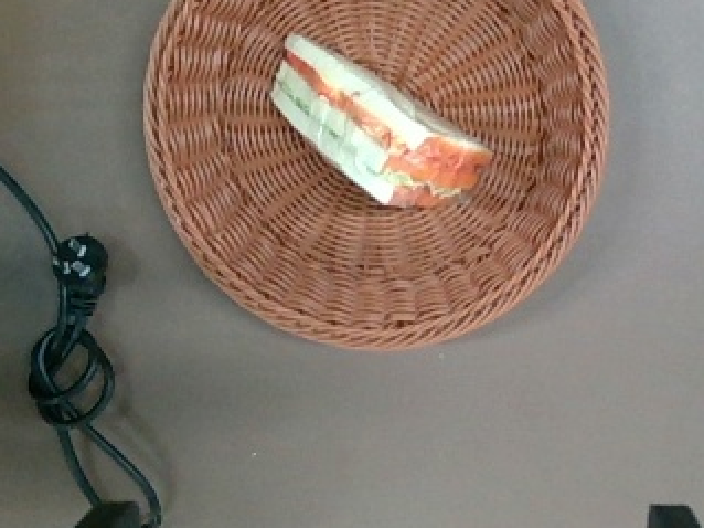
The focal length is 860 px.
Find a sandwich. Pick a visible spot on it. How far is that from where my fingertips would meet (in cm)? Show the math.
Where the fingertips would meet: pixel (401, 517), depth ≈ 16.3 cm
Sandwich: pixel (374, 122), depth ≈ 48.2 cm
Forward = object depth - fingertip depth = 48.2 - 16.3 = 31.9 cm
Right of the fingertips ≈ -3.9 cm
Down from the fingertips ≈ -12.0 cm
Total distance = √(forward² + right² + down²) = √(31.9² + (-3.9)² + (-12.0)²) = 34.3 cm
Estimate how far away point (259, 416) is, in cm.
63.0
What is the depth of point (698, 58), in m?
0.584
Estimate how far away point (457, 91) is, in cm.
57.3
